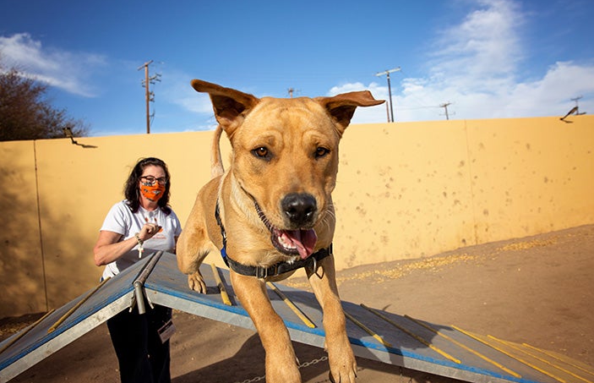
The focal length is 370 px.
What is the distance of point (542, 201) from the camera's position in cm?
1136

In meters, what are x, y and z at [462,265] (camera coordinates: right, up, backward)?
(3.92, -1.76, -8.78)

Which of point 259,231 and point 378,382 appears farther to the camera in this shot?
point 378,382

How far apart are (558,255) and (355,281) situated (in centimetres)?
482

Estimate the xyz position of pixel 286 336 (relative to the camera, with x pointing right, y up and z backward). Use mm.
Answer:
(-62, -823, -2114)

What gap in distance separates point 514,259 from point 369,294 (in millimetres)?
4068

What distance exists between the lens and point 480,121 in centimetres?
1083

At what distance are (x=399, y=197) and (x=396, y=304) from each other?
4.00 m

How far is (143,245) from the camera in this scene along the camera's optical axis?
158 inches

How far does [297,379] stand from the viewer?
195 centimetres

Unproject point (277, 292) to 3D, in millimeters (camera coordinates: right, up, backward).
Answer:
(-193, -999, -3689)

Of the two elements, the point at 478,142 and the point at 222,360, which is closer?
the point at 222,360

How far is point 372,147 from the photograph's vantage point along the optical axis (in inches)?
387

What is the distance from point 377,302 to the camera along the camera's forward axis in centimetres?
676

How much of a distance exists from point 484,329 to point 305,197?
451cm

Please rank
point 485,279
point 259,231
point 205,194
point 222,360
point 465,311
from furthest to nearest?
1. point 485,279
2. point 465,311
3. point 222,360
4. point 205,194
5. point 259,231

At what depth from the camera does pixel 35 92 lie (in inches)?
673

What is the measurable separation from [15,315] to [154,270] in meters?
6.97

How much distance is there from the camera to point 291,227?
197 cm

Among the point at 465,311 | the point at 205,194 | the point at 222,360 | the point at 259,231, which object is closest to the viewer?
the point at 259,231

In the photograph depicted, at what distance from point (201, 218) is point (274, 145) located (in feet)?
5.34

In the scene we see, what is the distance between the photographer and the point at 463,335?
377 centimetres

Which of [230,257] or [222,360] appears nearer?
[230,257]
